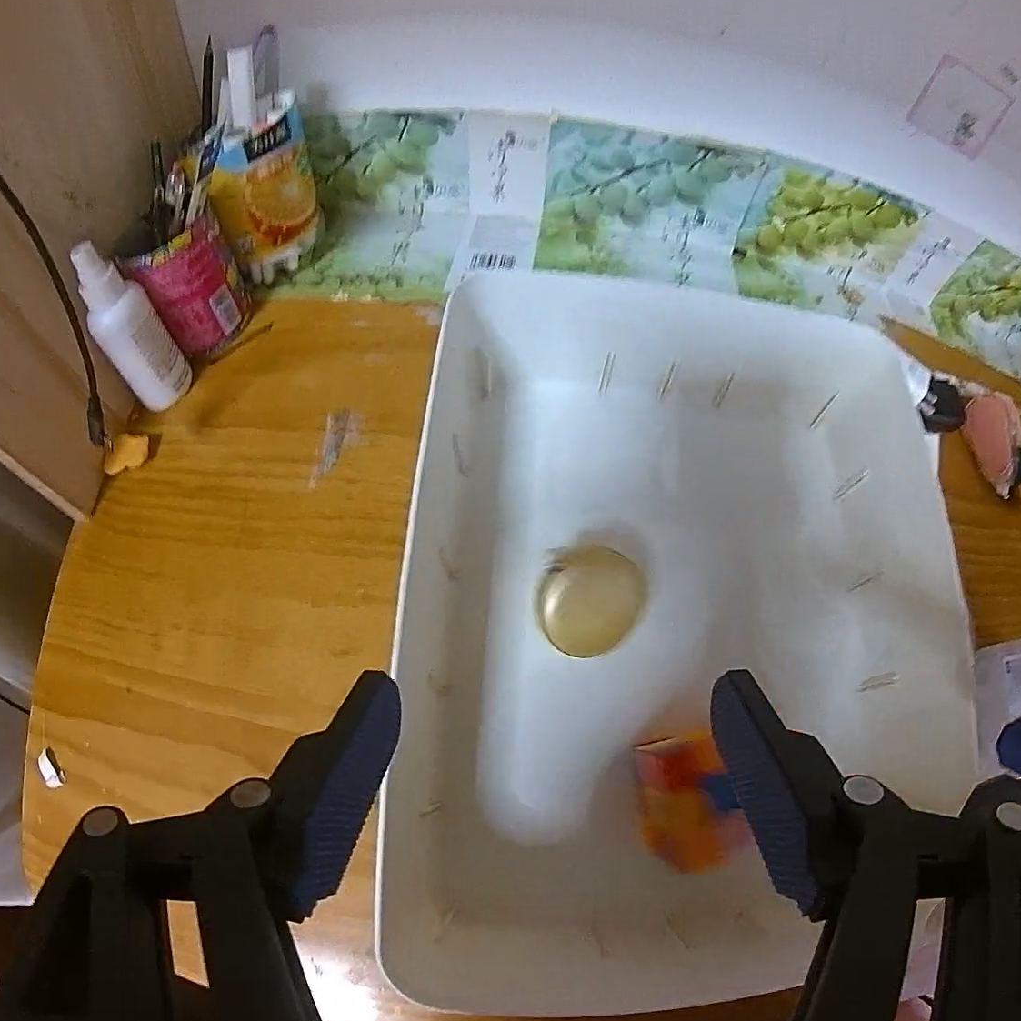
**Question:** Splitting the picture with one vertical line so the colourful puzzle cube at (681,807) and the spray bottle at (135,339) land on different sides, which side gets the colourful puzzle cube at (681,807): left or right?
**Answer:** right

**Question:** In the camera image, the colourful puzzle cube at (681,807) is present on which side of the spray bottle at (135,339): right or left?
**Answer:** right

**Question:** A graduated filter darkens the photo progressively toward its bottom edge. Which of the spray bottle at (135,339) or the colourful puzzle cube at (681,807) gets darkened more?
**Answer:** the colourful puzzle cube

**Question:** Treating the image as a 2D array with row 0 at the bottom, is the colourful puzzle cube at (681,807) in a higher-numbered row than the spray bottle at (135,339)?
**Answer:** no

